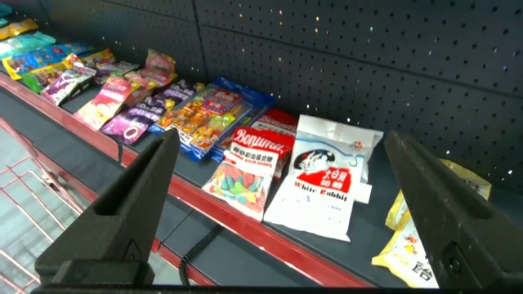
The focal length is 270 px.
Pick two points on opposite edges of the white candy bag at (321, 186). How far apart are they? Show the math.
Actual size ≈ 20.5 cm
Opposite edges: (310, 232), (337, 122)
Size in the image = √((337 − 310)² + (232 − 122)²) = 113 px
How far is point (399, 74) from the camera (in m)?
0.460
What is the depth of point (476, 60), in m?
0.389
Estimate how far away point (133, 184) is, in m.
0.093
